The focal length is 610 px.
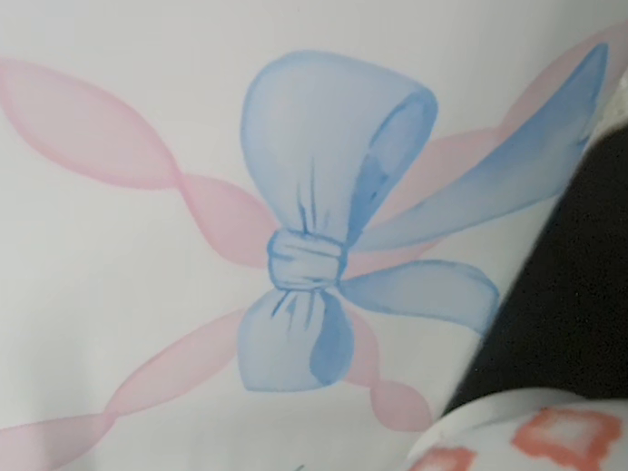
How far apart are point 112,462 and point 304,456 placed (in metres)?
0.09

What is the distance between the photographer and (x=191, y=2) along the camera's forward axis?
0.558 ft

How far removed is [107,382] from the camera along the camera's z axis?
0.808ft

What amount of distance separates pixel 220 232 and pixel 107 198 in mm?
37

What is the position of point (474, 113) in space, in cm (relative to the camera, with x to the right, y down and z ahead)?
(5.2, -3.6, 20.4)

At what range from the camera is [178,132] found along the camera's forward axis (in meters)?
0.19

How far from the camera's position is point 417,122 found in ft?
0.66

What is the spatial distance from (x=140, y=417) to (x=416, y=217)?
0.14 m

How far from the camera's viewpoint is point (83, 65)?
0.573ft

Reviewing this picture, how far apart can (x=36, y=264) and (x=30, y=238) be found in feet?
0.03

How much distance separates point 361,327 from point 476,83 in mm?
103

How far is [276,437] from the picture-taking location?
0.949 ft

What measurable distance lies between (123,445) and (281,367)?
80 mm

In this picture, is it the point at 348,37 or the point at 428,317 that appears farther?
the point at 428,317

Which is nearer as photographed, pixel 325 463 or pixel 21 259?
pixel 21 259

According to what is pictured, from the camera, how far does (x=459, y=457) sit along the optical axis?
8.6 cm

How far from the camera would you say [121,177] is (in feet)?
0.64

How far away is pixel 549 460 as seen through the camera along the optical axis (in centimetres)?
7.7

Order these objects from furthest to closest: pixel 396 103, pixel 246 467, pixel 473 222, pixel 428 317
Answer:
pixel 246 467, pixel 428 317, pixel 473 222, pixel 396 103

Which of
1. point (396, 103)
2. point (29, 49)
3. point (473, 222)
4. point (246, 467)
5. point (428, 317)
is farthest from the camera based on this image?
point (246, 467)

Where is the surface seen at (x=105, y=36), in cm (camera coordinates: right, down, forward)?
(-5.4, -4.7, 17.1)

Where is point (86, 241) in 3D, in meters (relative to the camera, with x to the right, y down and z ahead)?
(-0.074, 0.004, 0.206)
